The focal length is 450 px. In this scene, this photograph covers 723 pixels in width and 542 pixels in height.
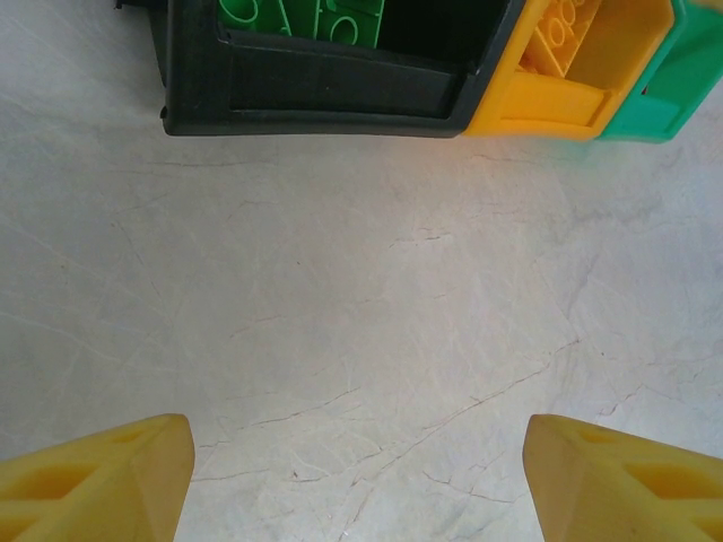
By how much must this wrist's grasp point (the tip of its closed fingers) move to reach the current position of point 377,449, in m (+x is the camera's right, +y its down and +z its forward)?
(0.008, 0.034, 0.079)

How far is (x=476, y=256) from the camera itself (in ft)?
0.736

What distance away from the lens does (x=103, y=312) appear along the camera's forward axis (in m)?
0.126

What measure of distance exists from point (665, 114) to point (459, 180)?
188mm

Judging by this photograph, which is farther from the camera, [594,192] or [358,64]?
[594,192]

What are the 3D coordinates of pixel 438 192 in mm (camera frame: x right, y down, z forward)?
(41, -39, 216)

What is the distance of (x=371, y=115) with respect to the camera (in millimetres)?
155

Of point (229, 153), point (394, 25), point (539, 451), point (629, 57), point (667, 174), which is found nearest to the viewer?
point (539, 451)

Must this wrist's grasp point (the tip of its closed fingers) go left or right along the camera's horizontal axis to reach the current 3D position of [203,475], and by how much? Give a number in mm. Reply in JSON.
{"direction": "left", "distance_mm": 47}

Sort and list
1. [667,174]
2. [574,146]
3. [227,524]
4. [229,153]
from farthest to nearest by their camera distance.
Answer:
[667,174], [574,146], [229,153], [227,524]

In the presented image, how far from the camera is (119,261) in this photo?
131 mm

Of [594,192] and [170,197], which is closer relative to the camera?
[170,197]

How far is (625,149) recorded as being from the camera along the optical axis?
35.3cm

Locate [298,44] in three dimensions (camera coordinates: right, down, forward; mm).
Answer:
(-16, -65, 125)

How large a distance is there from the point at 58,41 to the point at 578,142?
0.304 meters

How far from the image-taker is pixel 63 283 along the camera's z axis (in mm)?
122

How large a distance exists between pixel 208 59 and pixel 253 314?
80 mm

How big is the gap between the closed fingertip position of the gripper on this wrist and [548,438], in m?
0.037

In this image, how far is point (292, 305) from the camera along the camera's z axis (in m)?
0.161

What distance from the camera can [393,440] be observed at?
176 mm

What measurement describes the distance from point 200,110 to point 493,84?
0.382 feet

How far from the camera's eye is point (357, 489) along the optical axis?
163 mm

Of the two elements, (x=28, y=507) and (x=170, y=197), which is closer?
(x=28, y=507)

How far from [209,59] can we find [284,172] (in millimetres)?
61

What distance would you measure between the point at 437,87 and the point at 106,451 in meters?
0.153

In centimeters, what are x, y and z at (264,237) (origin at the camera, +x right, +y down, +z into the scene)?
(-3.2, -1.2, 15.9)

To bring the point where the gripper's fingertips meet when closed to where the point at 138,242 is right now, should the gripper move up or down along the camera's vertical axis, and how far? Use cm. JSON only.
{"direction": "up", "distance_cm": 4.4}
